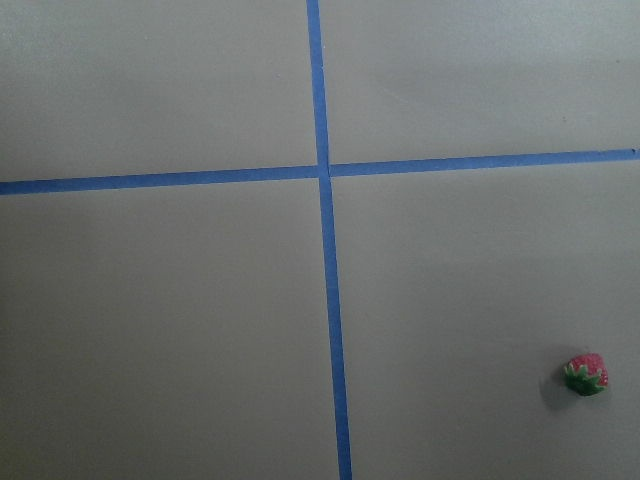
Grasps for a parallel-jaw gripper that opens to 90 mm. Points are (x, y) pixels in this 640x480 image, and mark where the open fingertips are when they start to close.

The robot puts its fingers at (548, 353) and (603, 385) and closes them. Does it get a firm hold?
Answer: Yes

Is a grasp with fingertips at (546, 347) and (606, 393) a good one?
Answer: Yes

